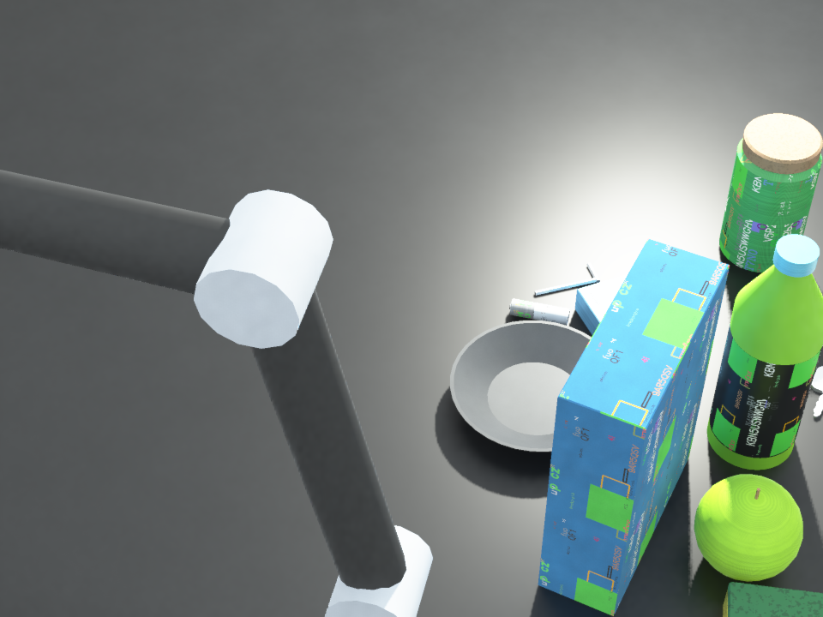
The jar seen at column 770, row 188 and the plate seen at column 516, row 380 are 26.7 centimetres apart.
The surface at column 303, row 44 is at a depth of 156.3 centimetres.
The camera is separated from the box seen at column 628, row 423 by 93.4 centimetres.
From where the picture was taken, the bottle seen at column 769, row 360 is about 108.6 centimetres away.
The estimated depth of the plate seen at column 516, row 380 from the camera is 123.6 centimetres.
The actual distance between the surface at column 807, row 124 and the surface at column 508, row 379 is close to 33.3 centimetres.
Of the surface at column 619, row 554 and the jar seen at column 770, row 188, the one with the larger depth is the jar seen at column 770, row 188.
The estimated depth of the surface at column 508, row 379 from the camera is 123.7 centimetres.
